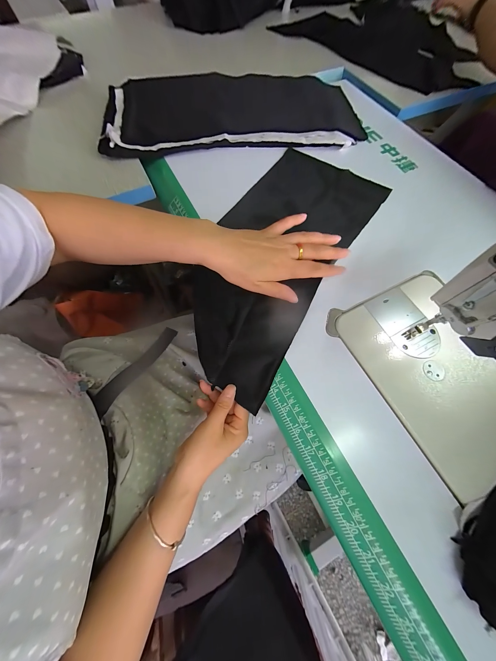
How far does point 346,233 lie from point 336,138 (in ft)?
0.73

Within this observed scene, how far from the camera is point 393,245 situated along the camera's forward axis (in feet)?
1.17

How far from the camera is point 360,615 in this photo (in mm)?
746

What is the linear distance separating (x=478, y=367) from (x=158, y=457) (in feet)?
1.42

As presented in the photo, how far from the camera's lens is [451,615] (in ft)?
0.61

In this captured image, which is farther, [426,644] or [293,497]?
[293,497]

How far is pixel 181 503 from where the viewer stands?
234mm

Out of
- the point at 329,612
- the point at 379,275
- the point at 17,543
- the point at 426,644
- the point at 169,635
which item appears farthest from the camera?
the point at 329,612

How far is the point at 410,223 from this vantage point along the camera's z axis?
0.38m

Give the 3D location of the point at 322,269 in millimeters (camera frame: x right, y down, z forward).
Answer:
(94, -77, 276)

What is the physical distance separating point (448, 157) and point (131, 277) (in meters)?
1.01

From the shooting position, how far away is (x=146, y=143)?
40.1 cm

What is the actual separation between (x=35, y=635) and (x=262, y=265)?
0.33 m

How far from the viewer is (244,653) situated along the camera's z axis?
0.36m

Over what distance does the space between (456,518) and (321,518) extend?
31.95 inches

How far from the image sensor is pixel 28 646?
5.35 inches

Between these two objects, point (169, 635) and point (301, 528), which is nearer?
point (169, 635)

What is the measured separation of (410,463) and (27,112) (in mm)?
887

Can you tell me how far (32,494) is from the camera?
0.15 m

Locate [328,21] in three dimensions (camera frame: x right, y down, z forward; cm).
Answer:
(22.5, -86.1, 61.1)

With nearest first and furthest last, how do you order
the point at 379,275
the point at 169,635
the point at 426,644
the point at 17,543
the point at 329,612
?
the point at 17,543
the point at 426,644
the point at 379,275
the point at 169,635
the point at 329,612

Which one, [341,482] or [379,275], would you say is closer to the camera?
[341,482]

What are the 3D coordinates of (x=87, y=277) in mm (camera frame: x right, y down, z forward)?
(-642, -212, 874)
